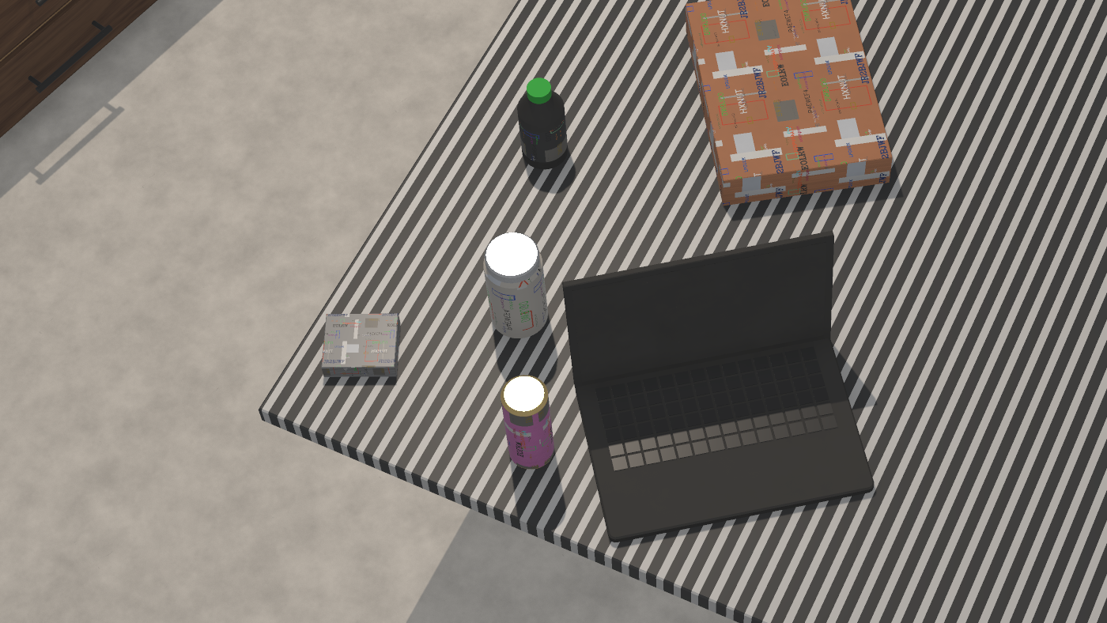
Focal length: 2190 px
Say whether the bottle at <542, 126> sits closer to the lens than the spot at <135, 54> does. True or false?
True
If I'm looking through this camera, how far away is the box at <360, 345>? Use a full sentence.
The box at <360, 345> sits 2.61 meters from the camera.
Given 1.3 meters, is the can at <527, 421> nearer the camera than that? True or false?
False
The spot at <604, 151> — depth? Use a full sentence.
The distance between the lens and the spot at <604, 151> is 2.77 meters.
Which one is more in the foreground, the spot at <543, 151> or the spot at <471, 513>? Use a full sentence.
Between the spot at <471, 513> and the spot at <543, 151>, the nearer to the camera turns out to be the spot at <543, 151>.
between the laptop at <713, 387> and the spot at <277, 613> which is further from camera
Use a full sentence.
Ranking the laptop at <713, 387> and the spot at <277, 613> by depth, the farther comes out as the spot at <277, 613>.
